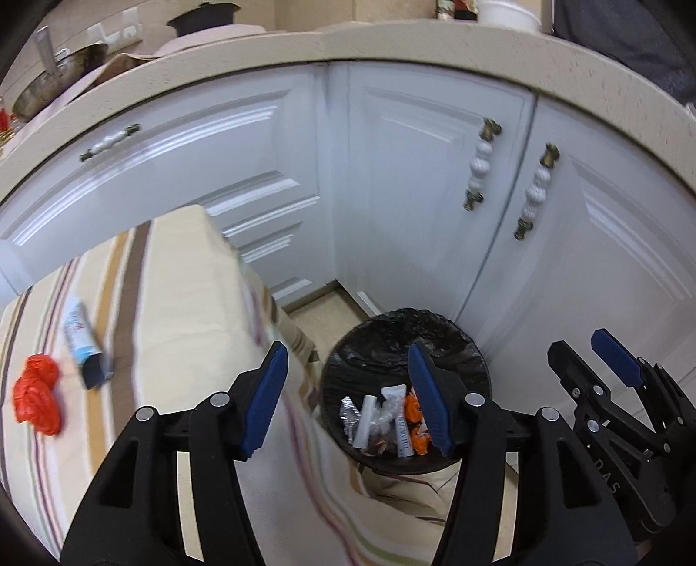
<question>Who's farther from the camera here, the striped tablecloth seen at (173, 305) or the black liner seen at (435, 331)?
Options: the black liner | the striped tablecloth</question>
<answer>the black liner</answer>
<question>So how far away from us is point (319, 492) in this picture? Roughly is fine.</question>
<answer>6 inches.</answer>
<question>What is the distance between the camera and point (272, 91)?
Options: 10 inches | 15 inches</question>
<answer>15 inches</answer>
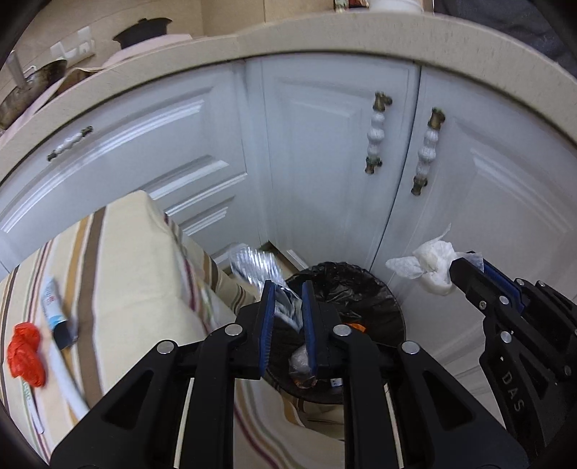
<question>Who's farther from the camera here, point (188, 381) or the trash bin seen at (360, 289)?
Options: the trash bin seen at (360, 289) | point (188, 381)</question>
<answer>the trash bin seen at (360, 289)</answer>
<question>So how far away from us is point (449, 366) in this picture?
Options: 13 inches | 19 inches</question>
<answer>13 inches</answer>
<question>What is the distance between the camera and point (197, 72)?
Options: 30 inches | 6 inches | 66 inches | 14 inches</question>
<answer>14 inches</answer>
